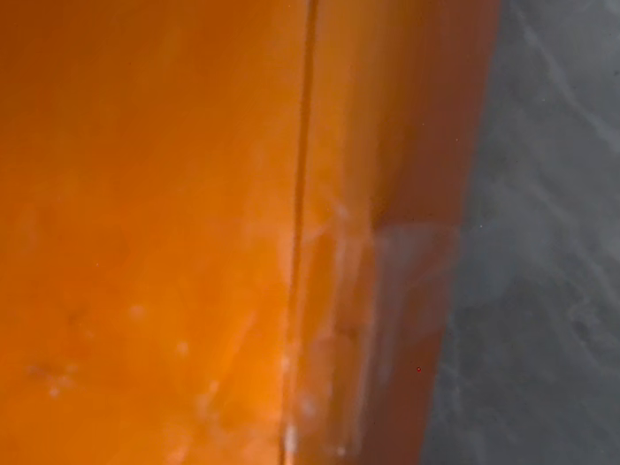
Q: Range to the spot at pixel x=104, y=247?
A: 0.071 metres
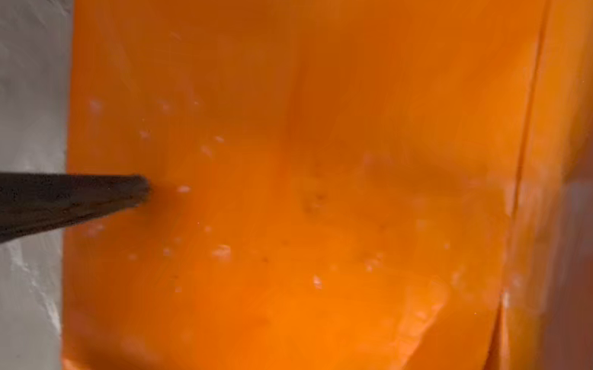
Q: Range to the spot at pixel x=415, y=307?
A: 0.097 metres
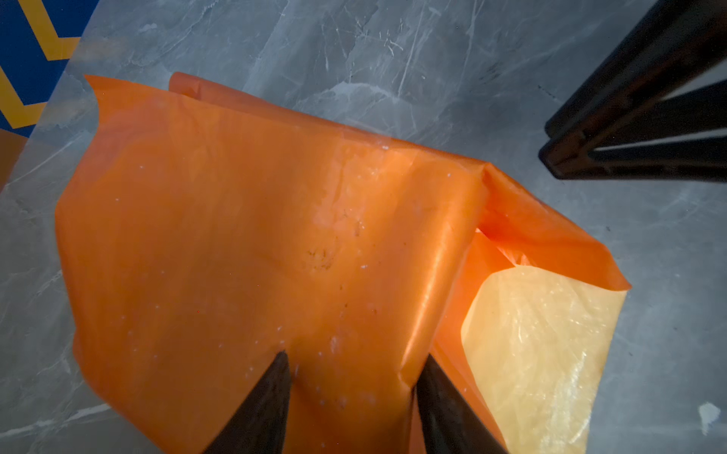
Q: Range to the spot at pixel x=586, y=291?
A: 0.136 metres
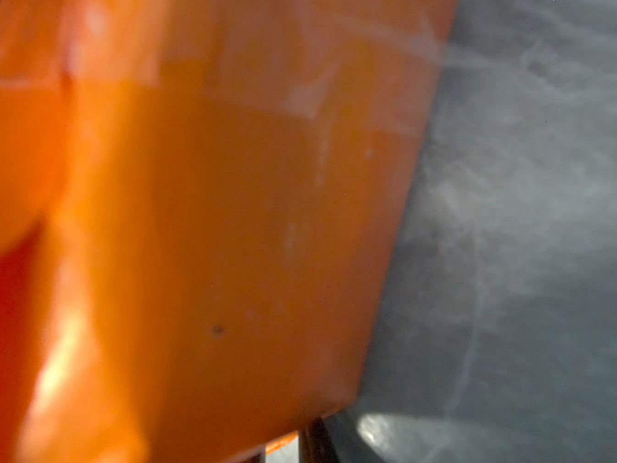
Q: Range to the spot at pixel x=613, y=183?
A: 0.070 metres
